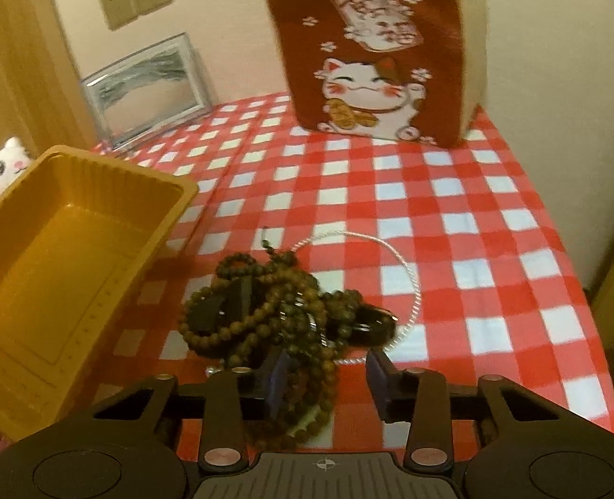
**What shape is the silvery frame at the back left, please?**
The silvery frame is rectangular.

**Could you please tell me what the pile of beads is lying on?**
A red-and-white checked cloth.

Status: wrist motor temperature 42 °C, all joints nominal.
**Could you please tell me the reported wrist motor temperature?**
The wrist motor temperature is reported as 42 °C.

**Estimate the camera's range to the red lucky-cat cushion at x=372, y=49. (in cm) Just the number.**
34.1

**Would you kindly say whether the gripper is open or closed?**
The gripper is open, with a gap between its fingers.

